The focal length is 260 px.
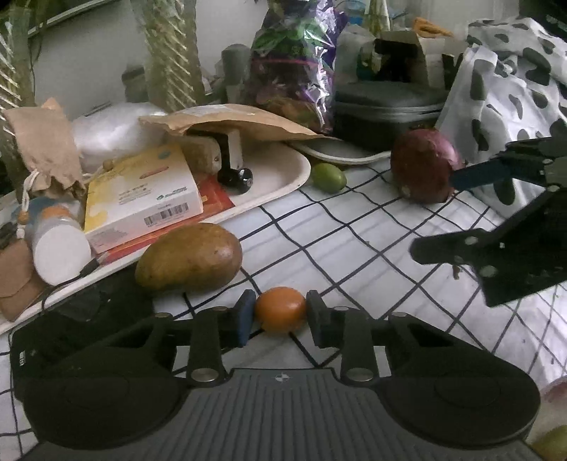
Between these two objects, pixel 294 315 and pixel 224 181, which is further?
pixel 224 181

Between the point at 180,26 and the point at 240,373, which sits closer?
the point at 240,373

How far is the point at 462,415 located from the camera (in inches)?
1.45

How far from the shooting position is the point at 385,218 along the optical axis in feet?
0.740

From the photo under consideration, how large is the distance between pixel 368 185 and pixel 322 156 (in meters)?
0.061

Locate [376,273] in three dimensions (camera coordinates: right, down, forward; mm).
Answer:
(69, 27, 182)

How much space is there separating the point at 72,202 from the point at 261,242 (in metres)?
0.192

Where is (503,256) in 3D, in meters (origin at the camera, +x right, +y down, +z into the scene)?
(0.104, 0.010, 0.090)

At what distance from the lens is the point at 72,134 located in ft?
0.700

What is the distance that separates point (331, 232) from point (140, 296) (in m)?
0.155

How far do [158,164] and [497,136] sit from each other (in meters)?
0.386

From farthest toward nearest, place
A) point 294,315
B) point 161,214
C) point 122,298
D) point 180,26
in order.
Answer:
point 180,26
point 161,214
point 122,298
point 294,315

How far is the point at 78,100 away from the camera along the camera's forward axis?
520 mm

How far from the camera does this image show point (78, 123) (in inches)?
9.18

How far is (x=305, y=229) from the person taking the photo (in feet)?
0.714

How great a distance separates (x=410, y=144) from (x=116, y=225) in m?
0.270

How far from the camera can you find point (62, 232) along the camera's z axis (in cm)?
15.0

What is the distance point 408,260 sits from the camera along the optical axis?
189 millimetres

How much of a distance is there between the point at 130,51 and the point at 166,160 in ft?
2.087

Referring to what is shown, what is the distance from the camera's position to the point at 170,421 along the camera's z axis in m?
0.042

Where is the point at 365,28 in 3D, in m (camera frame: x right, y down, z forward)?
(0.184, -0.454, 0.421)

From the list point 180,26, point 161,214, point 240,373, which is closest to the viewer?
point 240,373

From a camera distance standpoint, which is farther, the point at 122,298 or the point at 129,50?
the point at 129,50
